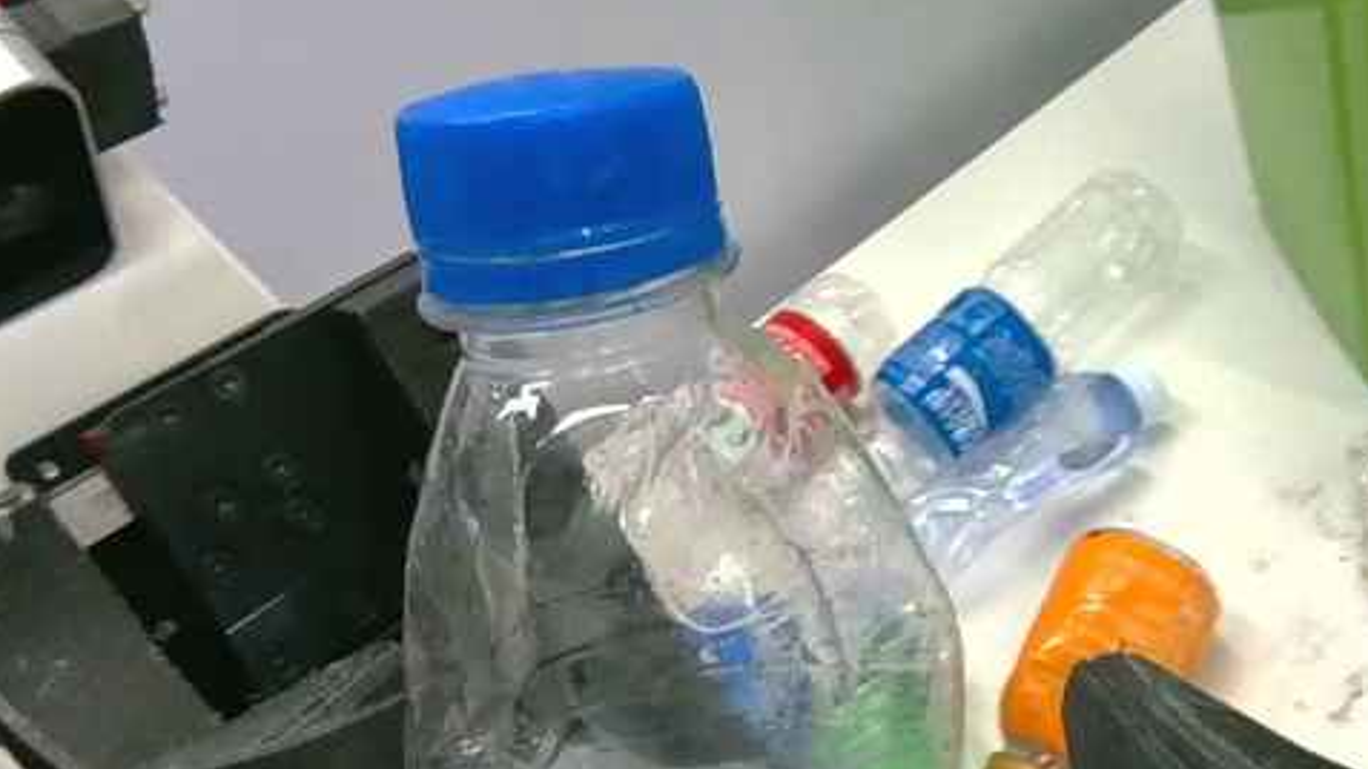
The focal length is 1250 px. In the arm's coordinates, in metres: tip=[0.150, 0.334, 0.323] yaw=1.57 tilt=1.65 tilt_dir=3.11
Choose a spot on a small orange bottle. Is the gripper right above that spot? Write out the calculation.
Small orange bottle: at (1131, 601)
Where the gripper would land: (754, 672)
Gap right in the picture ≈ 0.036 m
Gap up in the picture ≈ 0.209 m
Picture right, in the arm's axes = (cos(yaw), sin(yaw)) = (cos(1.57), sin(1.57)) = (0.001, 1.000)
Picture up, in the arm's axes = (-sin(yaw), cos(yaw)) = (-1.000, 0.001)
Move = gap right * picture right + gap up * picture up = 0.036 * (0.001, 1.000) + 0.209 * (-1.000, 0.001) = (-0.209, 0.036) m
Goal = tip + move = (0.150, 0.334) + (-0.209, 0.036) = (-0.059, 0.370) m
Distance to move = sqrt((-0.209)^2 + 0.036^2) = 0.212 m
Lined up (within 0.02 m)? 0.212 >= 0.02, so no
